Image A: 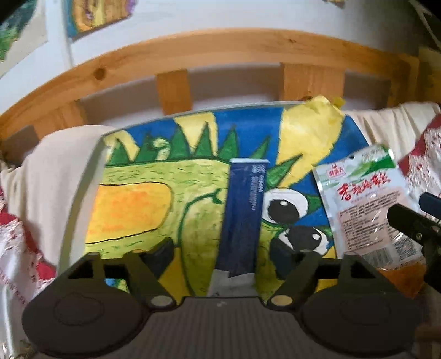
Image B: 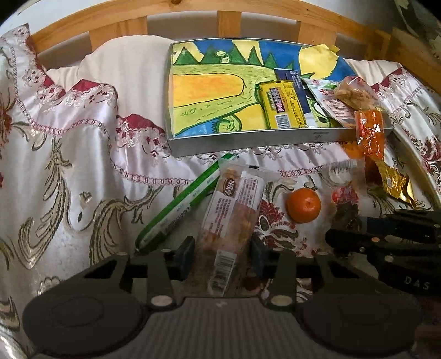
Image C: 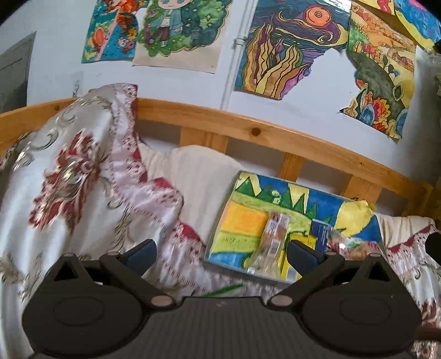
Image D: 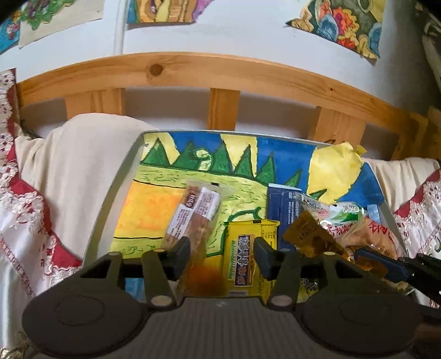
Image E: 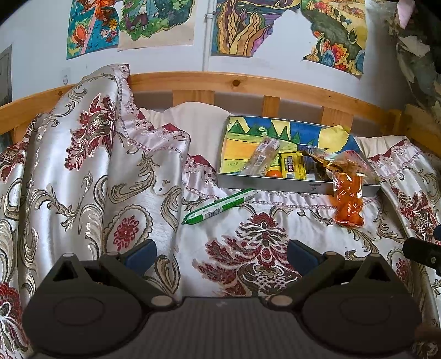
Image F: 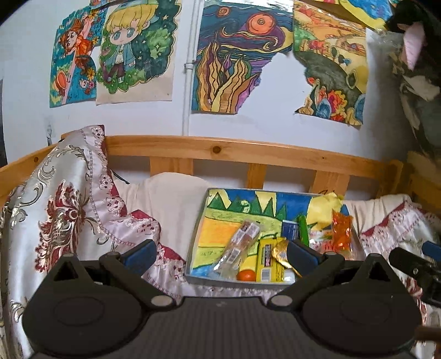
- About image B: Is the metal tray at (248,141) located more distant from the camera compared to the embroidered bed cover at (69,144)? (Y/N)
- Y
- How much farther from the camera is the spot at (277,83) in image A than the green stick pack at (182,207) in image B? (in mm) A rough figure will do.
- 99 mm
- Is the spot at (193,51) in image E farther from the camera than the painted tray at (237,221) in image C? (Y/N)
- Y
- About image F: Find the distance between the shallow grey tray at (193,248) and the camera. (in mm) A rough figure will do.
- about 385 mm
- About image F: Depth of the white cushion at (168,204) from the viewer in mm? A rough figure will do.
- about 445 mm
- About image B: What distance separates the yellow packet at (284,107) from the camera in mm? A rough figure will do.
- about 251 mm
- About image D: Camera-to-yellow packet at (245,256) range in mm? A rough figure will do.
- about 184 mm
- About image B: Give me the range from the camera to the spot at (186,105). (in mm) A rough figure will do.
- about 270 mm
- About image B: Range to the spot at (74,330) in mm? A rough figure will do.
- about 36 mm
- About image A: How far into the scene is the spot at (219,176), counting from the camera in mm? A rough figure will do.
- about 234 mm
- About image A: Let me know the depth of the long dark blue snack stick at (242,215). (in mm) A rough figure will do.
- about 194 mm
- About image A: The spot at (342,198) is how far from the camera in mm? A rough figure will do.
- about 184 mm
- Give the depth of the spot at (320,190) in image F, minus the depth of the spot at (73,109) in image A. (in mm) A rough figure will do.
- 283 mm
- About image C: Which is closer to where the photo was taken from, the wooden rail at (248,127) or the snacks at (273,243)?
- the snacks
